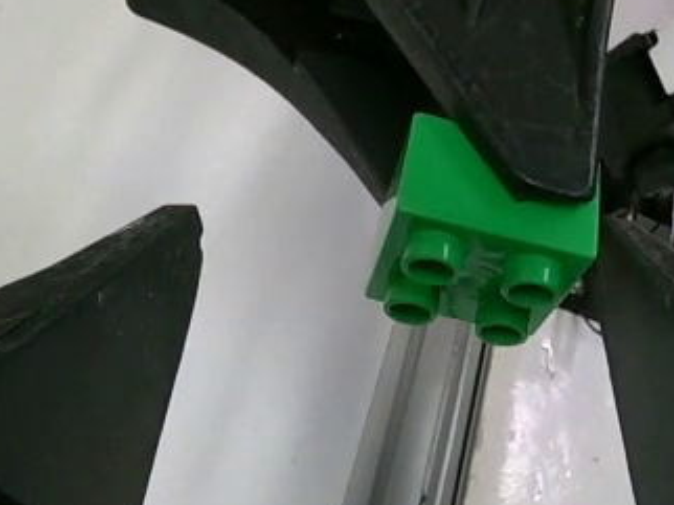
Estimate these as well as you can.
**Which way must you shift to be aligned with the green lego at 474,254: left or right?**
right

